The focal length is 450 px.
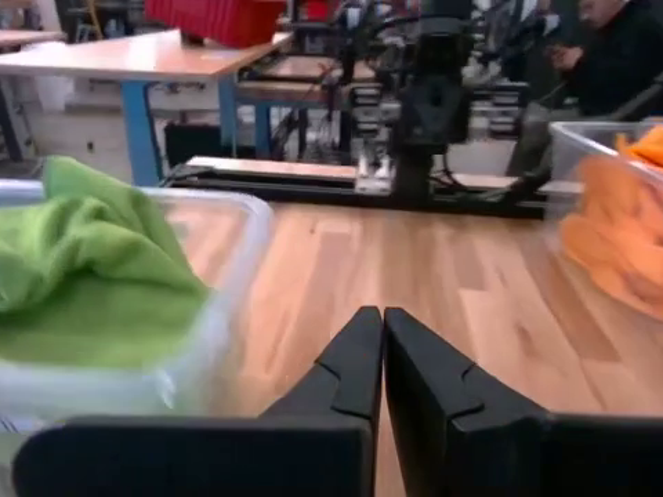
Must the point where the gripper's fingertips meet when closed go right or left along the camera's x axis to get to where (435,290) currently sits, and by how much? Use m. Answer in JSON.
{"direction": "right", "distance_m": 0.101}

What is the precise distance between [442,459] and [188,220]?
28.5cm

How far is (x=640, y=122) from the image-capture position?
58.0 centimetres

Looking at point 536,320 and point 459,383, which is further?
point 536,320

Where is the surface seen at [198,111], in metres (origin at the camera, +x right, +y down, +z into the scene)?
(-0.942, -0.974, 3.199)

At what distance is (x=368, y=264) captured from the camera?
0.531 m

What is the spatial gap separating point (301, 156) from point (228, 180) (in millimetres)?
2018

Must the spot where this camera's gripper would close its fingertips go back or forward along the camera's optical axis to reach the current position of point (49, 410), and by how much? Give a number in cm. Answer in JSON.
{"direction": "forward", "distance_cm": 4.7}

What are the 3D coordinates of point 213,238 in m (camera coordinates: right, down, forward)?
(-0.083, -0.007, 0.317)

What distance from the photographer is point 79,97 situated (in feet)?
13.357

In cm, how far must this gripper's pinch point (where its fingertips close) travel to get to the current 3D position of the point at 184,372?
10.3

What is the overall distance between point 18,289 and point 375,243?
40.5 centimetres

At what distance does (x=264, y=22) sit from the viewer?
2040 millimetres

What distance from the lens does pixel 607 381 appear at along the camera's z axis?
36.8cm

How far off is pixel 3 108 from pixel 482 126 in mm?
3884

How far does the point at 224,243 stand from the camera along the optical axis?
30.3 centimetres

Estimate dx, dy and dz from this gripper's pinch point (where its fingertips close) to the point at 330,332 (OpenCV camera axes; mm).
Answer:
(-14, 59, 312)

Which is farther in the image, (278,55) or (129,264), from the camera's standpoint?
(278,55)

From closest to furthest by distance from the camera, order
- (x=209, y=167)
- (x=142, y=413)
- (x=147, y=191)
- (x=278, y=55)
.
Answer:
(x=142, y=413) < (x=147, y=191) < (x=209, y=167) < (x=278, y=55)

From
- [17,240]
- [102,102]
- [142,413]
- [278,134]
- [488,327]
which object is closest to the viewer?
[142,413]

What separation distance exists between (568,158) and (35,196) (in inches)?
21.49

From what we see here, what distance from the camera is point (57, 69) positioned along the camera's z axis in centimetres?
134.3

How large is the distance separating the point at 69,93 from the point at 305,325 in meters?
4.485

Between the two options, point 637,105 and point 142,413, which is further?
point 637,105

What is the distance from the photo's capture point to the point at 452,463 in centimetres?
5.8

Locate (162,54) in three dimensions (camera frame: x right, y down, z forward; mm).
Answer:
(-626, -719, 1672)

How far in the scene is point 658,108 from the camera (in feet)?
1.878
